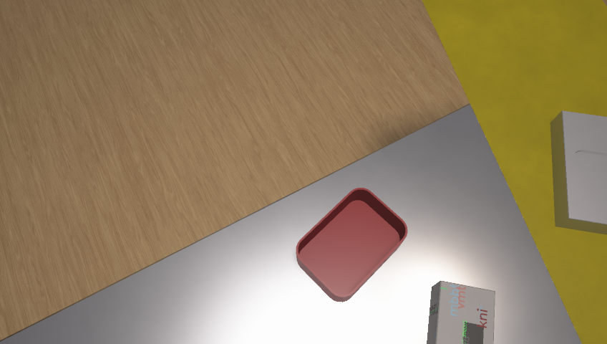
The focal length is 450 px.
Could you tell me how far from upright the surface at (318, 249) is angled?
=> 90 degrees.
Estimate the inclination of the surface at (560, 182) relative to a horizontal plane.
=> 90 degrees.
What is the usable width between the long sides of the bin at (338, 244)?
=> 7cm.
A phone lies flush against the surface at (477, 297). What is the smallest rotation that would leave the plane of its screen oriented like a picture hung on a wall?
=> 90 degrees.
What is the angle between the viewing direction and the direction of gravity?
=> 24 degrees.
